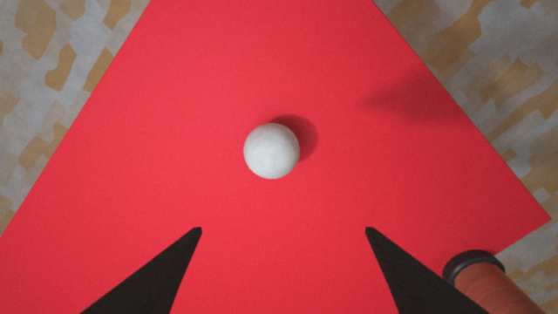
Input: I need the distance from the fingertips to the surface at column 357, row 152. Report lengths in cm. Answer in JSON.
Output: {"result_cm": 25.3}
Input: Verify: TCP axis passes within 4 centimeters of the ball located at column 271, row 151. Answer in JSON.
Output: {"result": true}
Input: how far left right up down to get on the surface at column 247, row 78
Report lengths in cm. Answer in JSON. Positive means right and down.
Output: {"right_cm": -4.6, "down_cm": -6.5}
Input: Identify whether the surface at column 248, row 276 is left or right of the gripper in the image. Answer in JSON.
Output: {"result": "left"}
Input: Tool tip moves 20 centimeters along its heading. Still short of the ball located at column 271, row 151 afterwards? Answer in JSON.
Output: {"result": false}
